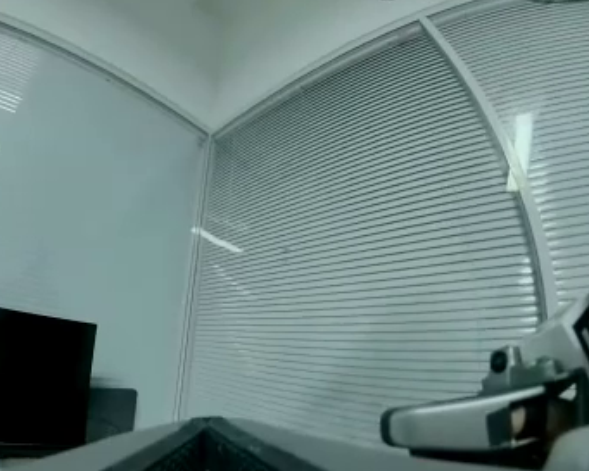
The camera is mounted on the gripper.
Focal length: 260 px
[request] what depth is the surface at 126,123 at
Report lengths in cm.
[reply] Looking through the camera, the surface at 126,123 is about 100.1 centimetres away.
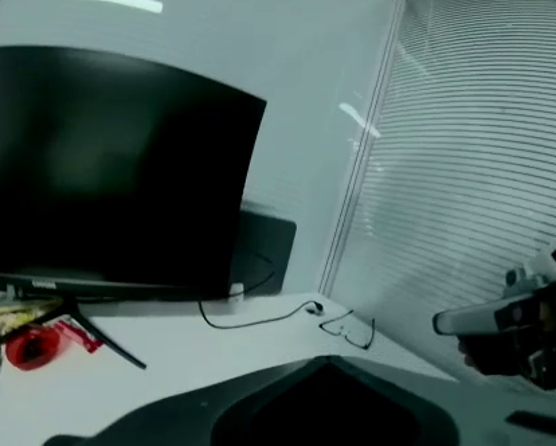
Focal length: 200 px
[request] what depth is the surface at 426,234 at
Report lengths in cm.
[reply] Looking through the camera, the surface at 426,234 is about 48.8 centimetres away.
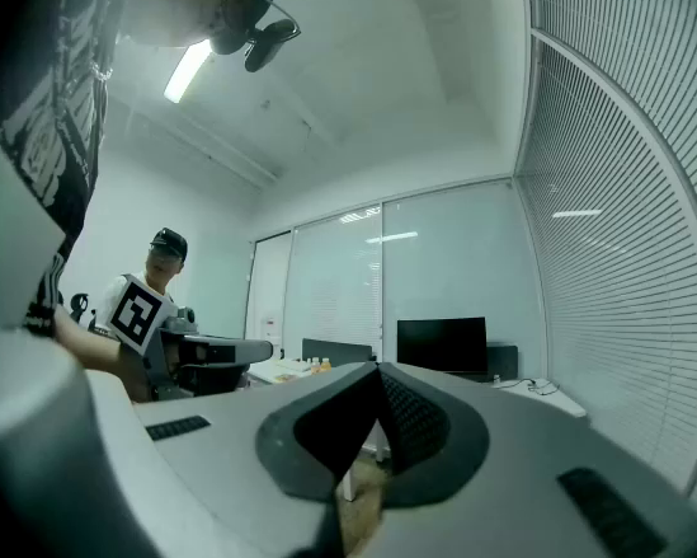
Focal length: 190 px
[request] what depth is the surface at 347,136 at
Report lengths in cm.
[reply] Looking through the camera, the surface at 347,136 is about 236.7 centimetres away.
